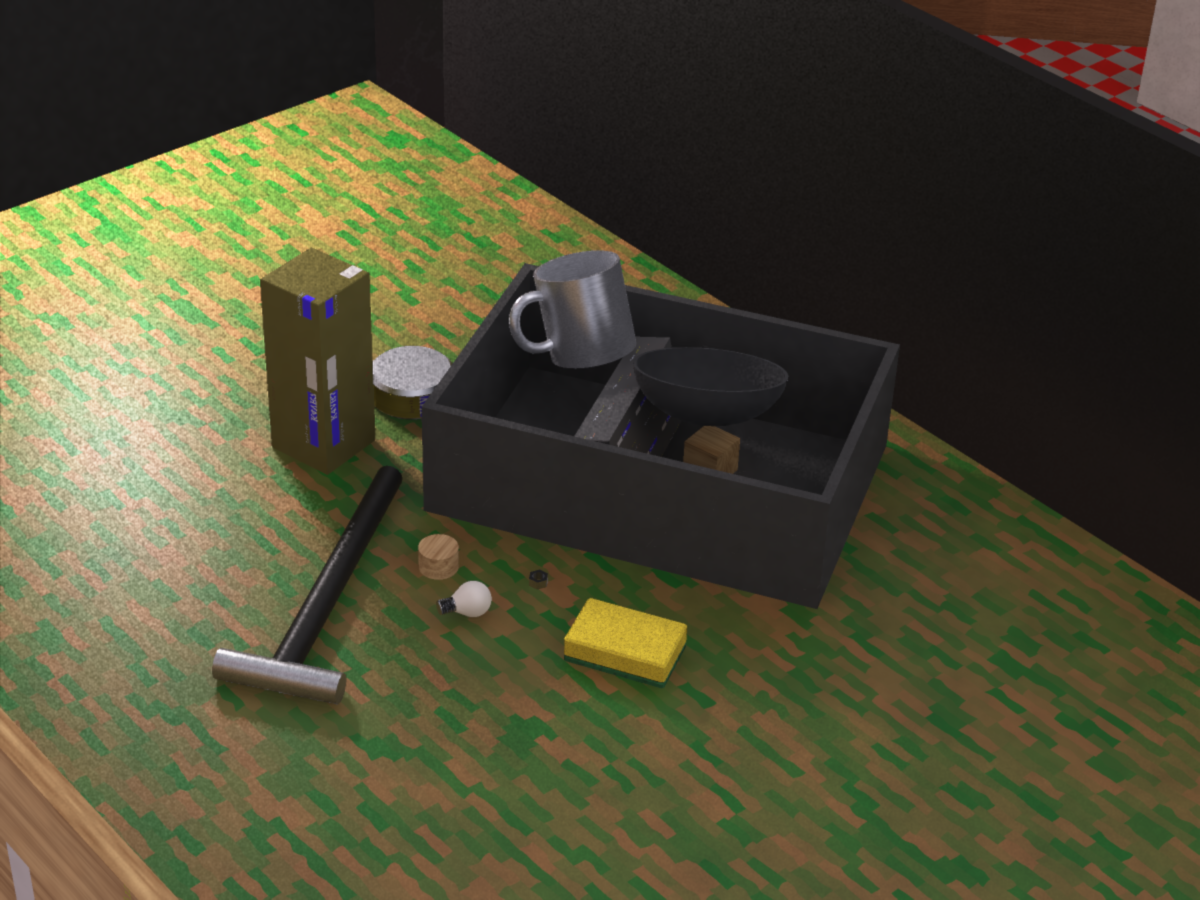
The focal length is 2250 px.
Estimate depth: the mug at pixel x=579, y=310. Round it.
roughly 2.1 metres
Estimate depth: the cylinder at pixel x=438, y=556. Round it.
roughly 2.0 metres
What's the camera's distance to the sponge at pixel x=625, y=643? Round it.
roughly 1.9 metres
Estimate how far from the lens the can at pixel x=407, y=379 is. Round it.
roughly 2.2 metres
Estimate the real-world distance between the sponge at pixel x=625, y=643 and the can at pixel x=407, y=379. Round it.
roughly 0.4 metres
